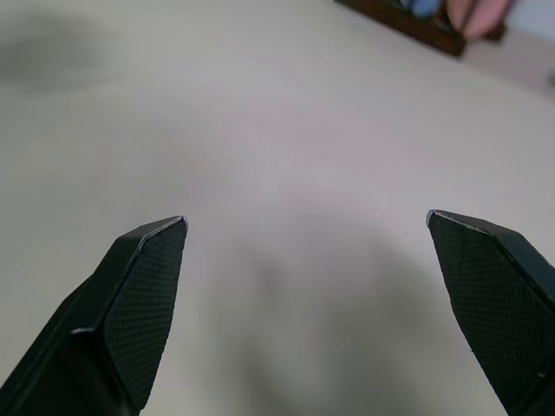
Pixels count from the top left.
What's the camera's distance to pixel (416, 19)?
Answer:
16.1 in
In this picture, how far from the camera is pixel (489, 266)?
Answer:
2.8 in
From pixel (138, 305), how far is pixel (457, 243)?
Answer:
3.0 in
Estimate depth: pixel (93, 368).
Answer:
2.3 in
Tell me how far into the scene pixel (100, 379) sits, measured from the camera.
Answer:
2.3 in
